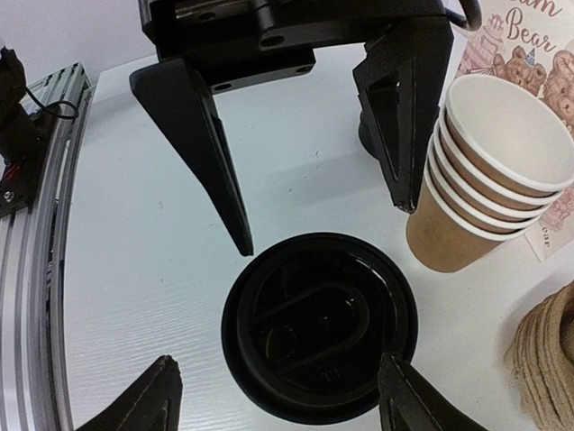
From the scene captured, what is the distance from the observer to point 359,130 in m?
0.32

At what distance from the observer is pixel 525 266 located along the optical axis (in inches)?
9.24

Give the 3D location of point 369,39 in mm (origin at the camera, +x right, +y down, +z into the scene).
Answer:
(34, -72, 111)

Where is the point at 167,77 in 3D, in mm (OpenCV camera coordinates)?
(-37, -42, 84)

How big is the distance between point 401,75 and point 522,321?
0.19 meters

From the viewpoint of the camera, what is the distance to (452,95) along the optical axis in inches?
5.53

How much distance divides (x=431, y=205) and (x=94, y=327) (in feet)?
0.90

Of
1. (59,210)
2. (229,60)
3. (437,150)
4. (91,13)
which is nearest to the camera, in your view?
(229,60)

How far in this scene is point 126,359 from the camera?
202mm

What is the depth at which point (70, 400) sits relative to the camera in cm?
17.8

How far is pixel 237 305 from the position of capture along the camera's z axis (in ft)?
0.41

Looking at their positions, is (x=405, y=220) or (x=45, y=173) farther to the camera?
(x=45, y=173)

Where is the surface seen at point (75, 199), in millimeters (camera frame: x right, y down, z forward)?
(-233, -18, 287)

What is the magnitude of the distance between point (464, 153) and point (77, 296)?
0.31 m

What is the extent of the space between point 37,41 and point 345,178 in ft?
1.77

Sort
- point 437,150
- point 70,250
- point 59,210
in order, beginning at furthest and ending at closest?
point 59,210, point 70,250, point 437,150

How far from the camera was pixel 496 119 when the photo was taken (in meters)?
0.16

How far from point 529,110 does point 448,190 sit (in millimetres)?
83

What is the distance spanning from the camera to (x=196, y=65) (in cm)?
10.8

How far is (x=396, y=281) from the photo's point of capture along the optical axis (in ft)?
0.42

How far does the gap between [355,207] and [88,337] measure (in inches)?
10.24

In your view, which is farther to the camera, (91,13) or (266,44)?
(91,13)

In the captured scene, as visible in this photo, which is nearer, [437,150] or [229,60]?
[229,60]
